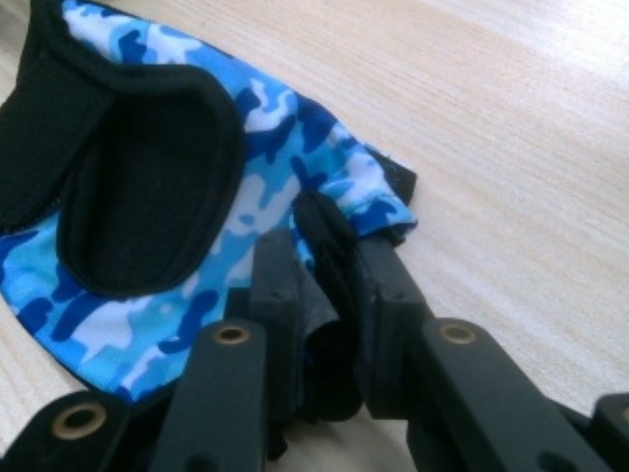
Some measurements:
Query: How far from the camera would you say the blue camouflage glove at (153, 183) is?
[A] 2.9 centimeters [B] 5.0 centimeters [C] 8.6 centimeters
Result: C
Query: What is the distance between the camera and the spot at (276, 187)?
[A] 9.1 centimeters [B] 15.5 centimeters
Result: A
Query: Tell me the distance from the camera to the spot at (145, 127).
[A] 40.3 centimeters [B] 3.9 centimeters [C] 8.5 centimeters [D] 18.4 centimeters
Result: C
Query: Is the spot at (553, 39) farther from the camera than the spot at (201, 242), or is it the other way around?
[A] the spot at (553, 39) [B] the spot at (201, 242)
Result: A
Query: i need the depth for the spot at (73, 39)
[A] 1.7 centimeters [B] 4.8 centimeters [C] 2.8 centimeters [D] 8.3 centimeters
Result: D
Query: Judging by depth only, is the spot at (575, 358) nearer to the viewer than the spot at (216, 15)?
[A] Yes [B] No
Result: A
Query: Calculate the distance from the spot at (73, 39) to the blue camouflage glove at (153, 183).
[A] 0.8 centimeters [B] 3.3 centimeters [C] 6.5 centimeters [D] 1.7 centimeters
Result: B
